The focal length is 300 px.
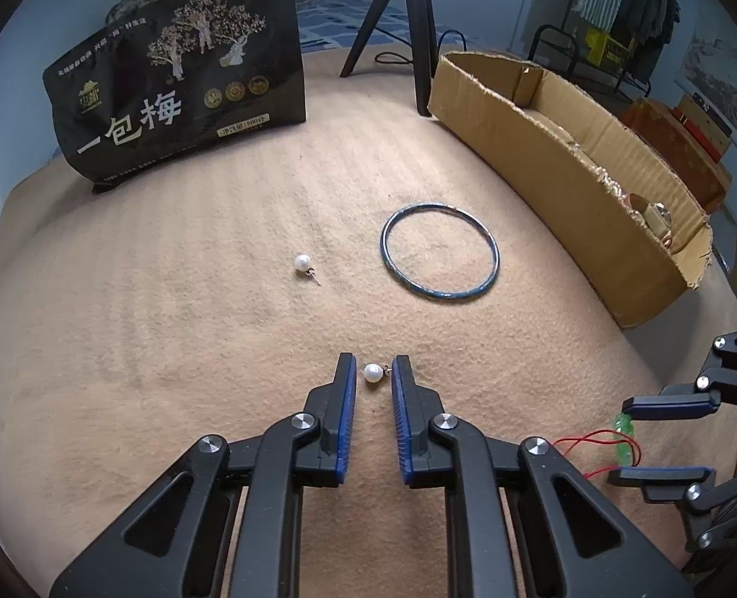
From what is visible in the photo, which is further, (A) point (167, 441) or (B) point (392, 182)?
(B) point (392, 182)

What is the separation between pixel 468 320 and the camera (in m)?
0.148

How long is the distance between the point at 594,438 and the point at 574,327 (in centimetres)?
6.8

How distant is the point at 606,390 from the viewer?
0.425ft

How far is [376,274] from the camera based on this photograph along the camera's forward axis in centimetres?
15.8

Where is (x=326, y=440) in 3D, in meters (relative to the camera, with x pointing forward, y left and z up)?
(0.076, 0.012, -0.039)

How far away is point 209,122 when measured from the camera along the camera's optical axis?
0.627 ft

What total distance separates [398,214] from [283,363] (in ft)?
0.357

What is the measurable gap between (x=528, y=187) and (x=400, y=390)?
6.65 inches

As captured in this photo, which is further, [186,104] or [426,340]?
[186,104]

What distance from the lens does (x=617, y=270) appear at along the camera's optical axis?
13.4 cm

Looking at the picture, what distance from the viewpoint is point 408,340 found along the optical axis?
142 mm

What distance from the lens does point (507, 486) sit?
65mm

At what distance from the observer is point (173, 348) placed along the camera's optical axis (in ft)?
0.435

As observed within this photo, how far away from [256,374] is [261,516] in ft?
0.292

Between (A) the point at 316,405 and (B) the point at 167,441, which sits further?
(B) the point at 167,441

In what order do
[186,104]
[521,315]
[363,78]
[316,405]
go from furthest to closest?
1. [363,78]
2. [186,104]
3. [521,315]
4. [316,405]

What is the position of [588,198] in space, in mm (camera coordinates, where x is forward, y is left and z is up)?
(132, -127, 57)

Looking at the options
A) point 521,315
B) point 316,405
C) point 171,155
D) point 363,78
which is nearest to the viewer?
point 316,405

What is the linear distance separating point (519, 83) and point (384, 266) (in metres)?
0.283

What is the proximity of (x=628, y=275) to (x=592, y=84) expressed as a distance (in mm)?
2629

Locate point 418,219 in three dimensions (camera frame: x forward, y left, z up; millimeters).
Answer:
(177, -31, 49)

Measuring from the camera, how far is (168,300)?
14.5cm
